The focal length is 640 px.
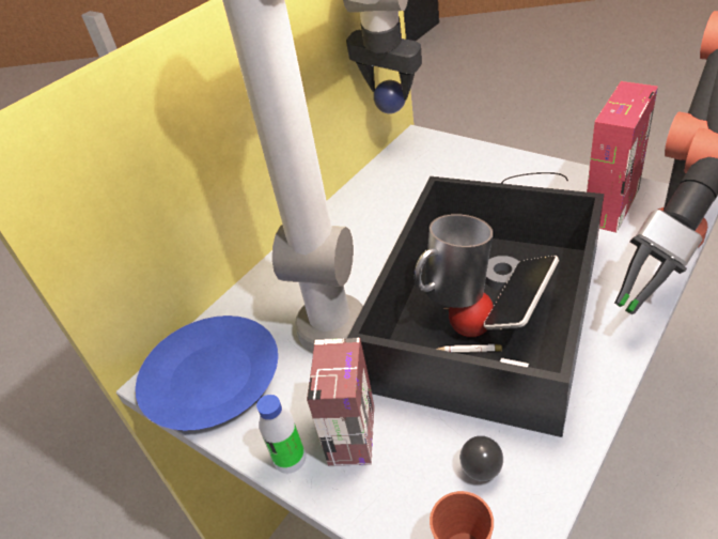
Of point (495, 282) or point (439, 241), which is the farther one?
point (495, 282)

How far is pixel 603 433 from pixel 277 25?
66.4cm

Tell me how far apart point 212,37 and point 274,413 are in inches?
22.47

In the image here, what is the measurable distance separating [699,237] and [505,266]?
1.012 feet

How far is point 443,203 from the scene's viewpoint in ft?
3.830

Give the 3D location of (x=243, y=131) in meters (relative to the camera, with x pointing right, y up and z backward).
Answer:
(-0.196, 0.234, -1.090)

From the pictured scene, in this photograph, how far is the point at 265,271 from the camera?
120.8 centimetres

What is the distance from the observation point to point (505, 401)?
0.854 m

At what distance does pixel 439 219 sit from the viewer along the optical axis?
95.4 cm

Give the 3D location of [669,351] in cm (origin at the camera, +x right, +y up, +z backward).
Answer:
(89.3, -23.5, -181.8)

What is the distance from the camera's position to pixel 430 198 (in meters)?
1.129

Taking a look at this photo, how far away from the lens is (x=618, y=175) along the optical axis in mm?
1071

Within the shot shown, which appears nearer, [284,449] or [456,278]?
[284,449]

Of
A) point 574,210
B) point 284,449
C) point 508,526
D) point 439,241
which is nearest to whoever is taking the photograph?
point 508,526

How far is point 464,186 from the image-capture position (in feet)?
3.689

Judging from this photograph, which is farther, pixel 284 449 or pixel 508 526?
pixel 284 449

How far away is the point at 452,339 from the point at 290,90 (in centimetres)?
47.1

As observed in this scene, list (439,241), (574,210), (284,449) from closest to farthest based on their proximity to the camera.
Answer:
1. (284,449)
2. (439,241)
3. (574,210)

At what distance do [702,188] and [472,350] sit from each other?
0.409 m

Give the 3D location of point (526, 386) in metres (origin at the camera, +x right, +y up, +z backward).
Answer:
(0.215, -0.150, -0.817)

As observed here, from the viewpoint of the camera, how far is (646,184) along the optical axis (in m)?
1.237

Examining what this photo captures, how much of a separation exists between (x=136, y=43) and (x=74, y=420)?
142.1cm

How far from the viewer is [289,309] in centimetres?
112.2
